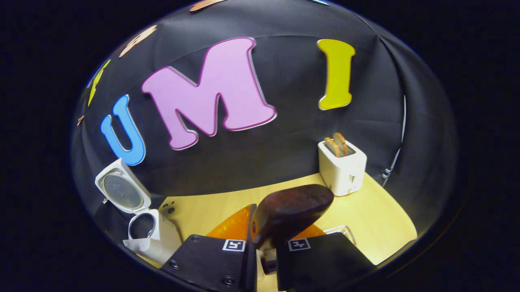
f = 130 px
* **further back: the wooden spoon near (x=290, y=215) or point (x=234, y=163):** point (x=234, y=163)
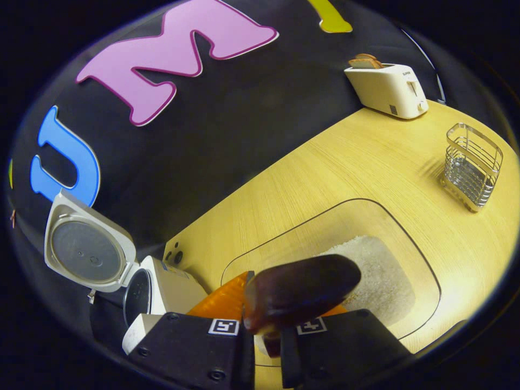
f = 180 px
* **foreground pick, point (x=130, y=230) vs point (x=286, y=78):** point (x=286, y=78)
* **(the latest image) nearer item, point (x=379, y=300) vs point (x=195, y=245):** point (x=379, y=300)
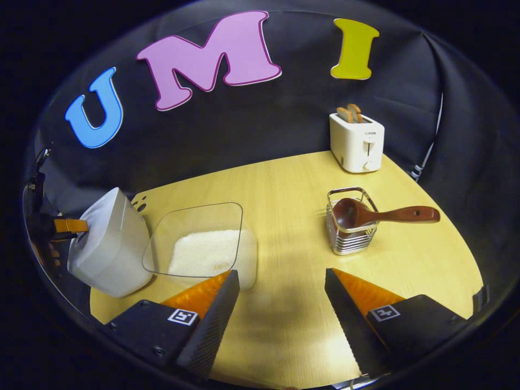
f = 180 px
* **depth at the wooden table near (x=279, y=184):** 20.2 inches
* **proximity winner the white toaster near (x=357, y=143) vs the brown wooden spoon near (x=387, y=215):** the brown wooden spoon
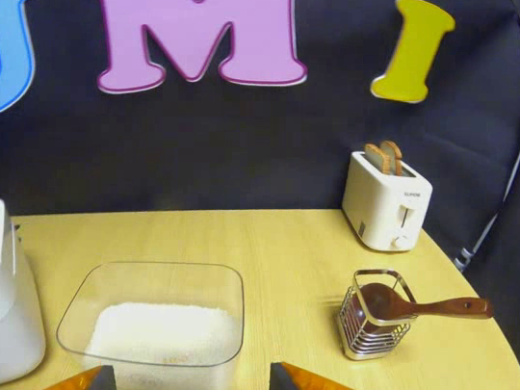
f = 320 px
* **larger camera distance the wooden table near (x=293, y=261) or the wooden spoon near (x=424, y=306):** the wooden table
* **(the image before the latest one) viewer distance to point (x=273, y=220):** 15.8 inches
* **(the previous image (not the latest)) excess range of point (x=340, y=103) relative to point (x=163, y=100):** 3.4 inches
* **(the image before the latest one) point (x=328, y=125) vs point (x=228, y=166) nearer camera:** point (x=328, y=125)
